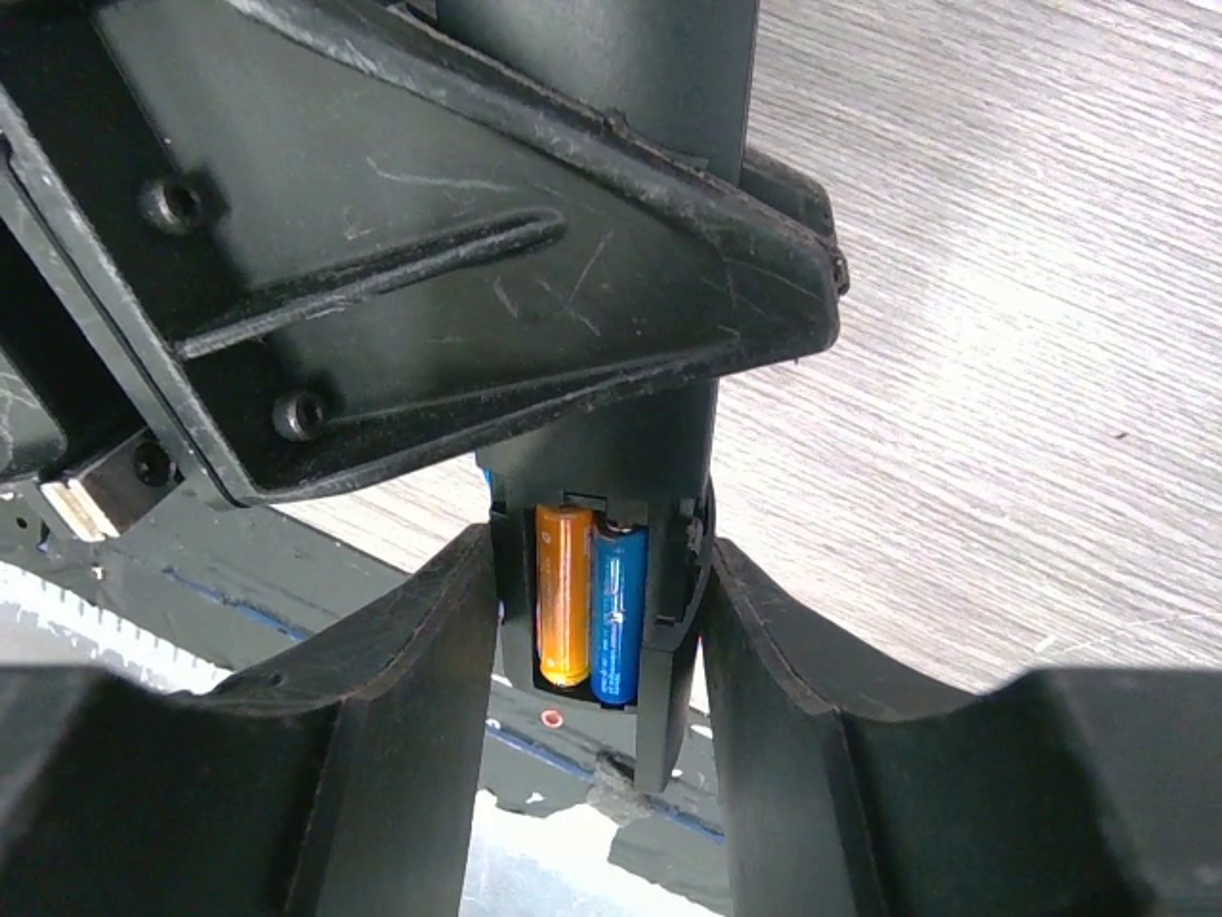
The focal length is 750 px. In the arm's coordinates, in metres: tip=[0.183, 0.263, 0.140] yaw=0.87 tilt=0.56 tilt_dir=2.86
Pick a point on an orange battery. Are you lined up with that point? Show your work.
Orange battery: pixel (558, 595)
Spot straight below the gripper: (599, 548)
Offset right in the image: about -0.003 m
Offset up in the image: about -0.001 m
Image right, in the arm's axes = (cos(yaw), sin(yaw)) = (cos(0.87), sin(0.87)) = (0.645, 0.764)
Image up, in the arm's axes = (-sin(yaw), cos(yaw)) = (-0.764, 0.645)
Move = offset right * image right + offset up * image up = -0.003 * (0.645, 0.764) + (-0.001) * (-0.764, 0.645) = (-0.001, -0.003) m
Goal = tip + move = (0.183, 0.263) + (-0.001, -0.003) = (0.182, 0.260) m
Distance to move = sqrt((-0.001)^2 + (-0.003)^2) = 0.003 m
Lined up (within 0.02 m)? 0.003 < 0.02, so yes
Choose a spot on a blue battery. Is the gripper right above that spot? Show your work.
Blue battery: pixel (615, 602)
Spot straight below the gripper: (599, 548)
Offset right in the image: about 0.008 m
Offset up in the image: about -0.001 m
Image right, in the arm's axes = (cos(yaw), sin(yaw)) = (cos(0.87), sin(0.87)) = (0.645, 0.764)
Image up, in the arm's axes = (-sin(yaw), cos(yaw)) = (-0.764, 0.645)
Move = offset right * image right + offset up * image up = 0.008 * (0.645, 0.764) + (-0.001) * (-0.764, 0.645) = (0.006, 0.005) m
Goal = tip + move = (0.183, 0.263) + (0.006, 0.005) = (0.189, 0.268) m
Distance to move = sqrt(0.006^2 + 0.005^2) = 0.008 m
Lined up (within 0.02 m)? 0.008 < 0.02, so yes
